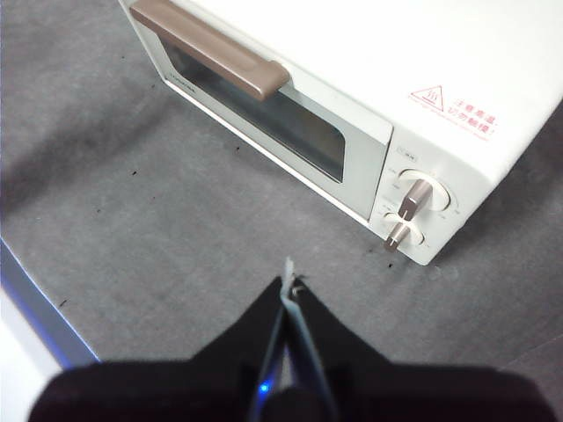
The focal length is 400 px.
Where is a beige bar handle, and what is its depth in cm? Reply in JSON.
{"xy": [259, 76], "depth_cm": 25.4}
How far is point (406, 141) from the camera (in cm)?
23.4
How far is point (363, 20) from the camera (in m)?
0.25
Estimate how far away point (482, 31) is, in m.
0.24
